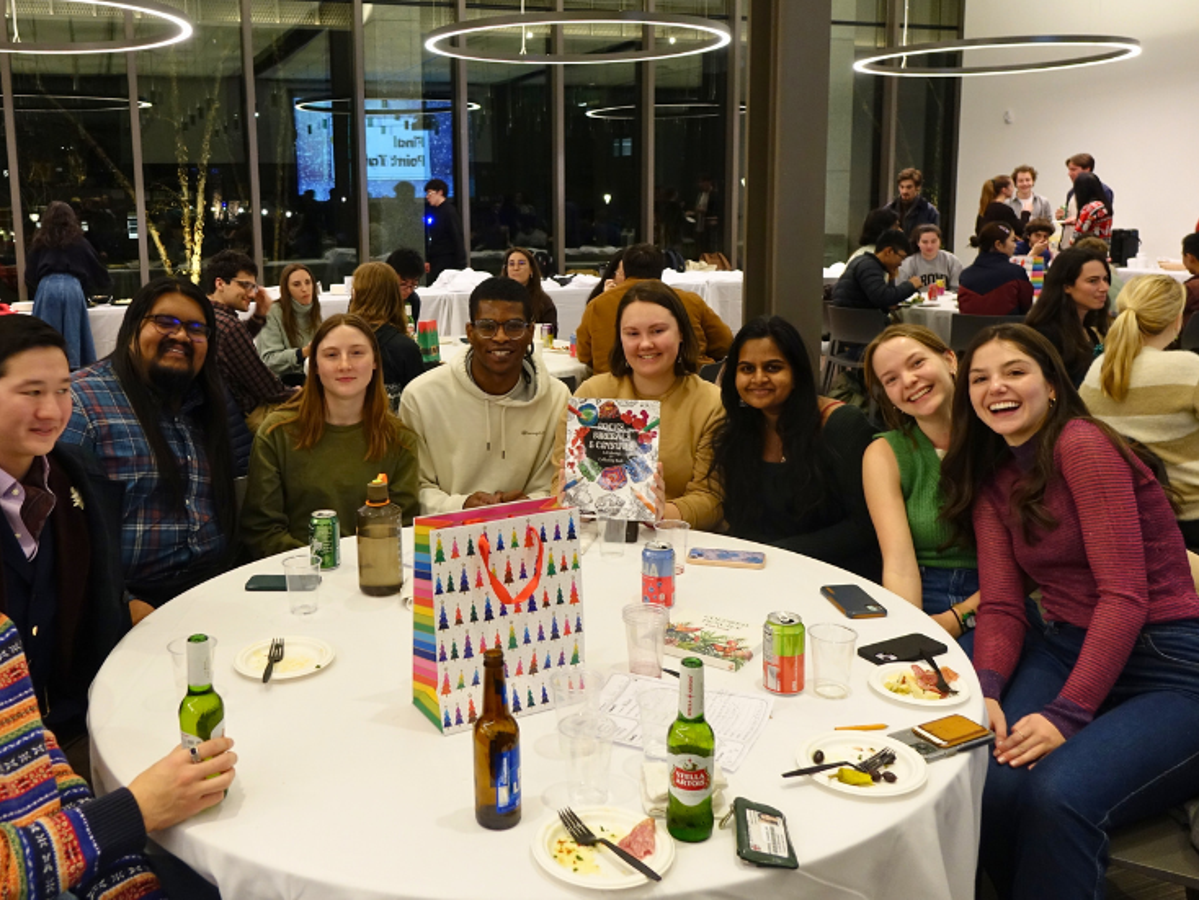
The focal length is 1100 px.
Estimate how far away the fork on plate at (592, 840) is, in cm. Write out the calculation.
Endpoints: (560, 809), (656, 881)
Real size ≈ 15.4 cm
Size in pixels = √((656 − 560)² + (881 − 809)²) = 120 px
Depth = focal length × real size ÷ size in pixels = 1100 × 15.4 ÷ 120 = 141.2 cm
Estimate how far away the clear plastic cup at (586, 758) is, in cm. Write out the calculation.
Endpoints: (584, 712), (597, 804)
Real size ≈ 13.0 cm
Size in pixels = √((597 − 584)² + (804 − 712)²) = 93 px
Depth = focal length × real size ÷ size in pixels = 1100 × 13.0 ÷ 93 = 153.8 cm
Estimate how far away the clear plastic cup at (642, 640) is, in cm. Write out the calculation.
Endpoints: (645, 603), (645, 676)
Real size ≈ 12.7 cm
Size in pixels = 676 − 603 = 73 px
Depth = focal length × real size ÷ size in pixels = 1100 × 12.7 ÷ 73 = 191.4 cm
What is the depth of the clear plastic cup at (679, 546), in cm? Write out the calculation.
Endpoints: (677, 520), (676, 575)
Real size ≈ 12.2 cm
Size in pixels = √((677 − 676)² + (575 − 520)²) = 55 px
Depth = focal length × real size ÷ size in pixels = 1100 × 12.2 ÷ 55 = 244.0 cm
